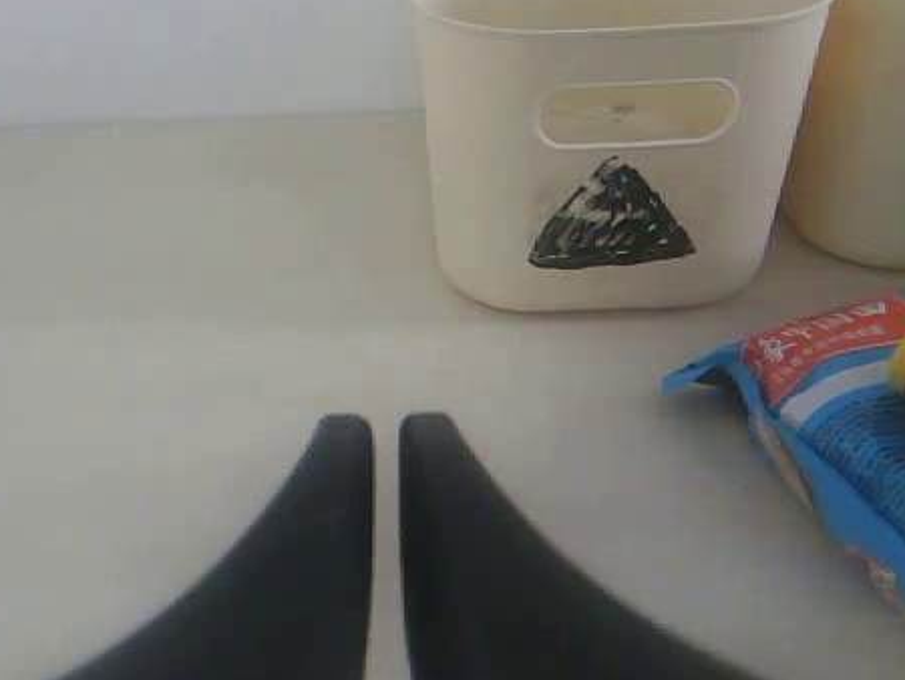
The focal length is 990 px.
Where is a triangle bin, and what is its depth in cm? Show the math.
Position in the image: (616, 79)
Edges: (425, 105), (805, 93)
Size in the image = √((805 - 425)² + (105 - 93)²) = 380 px
Physical size ≈ 15.5 cm
Distance from the camera = focal length × physical size / size in the image = 990 × 15.5 / 380 = 40.4 cm
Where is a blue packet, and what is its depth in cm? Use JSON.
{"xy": [897, 459], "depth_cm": 30.8}
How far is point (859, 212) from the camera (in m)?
0.464
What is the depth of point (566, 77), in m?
0.384
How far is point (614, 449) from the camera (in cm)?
38.8
